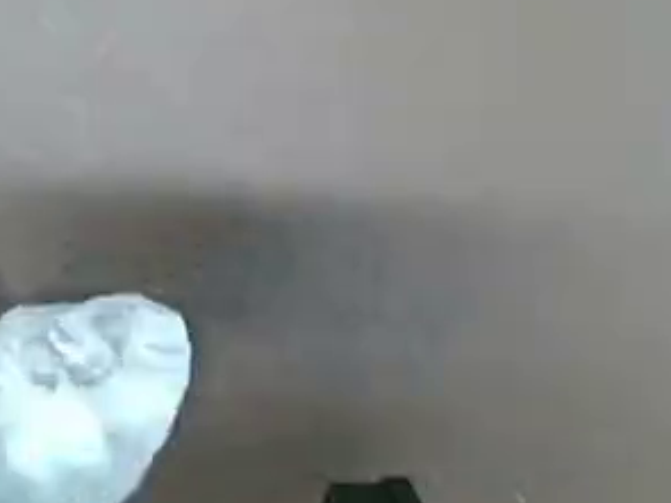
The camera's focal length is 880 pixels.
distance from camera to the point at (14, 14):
21.6 cm
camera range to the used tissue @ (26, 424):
21.6 cm
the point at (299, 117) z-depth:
23.5 cm
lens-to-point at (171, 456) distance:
23.9 cm
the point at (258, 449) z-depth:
24.4 cm
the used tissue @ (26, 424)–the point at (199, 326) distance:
5.2 cm
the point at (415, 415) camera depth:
25.2 cm
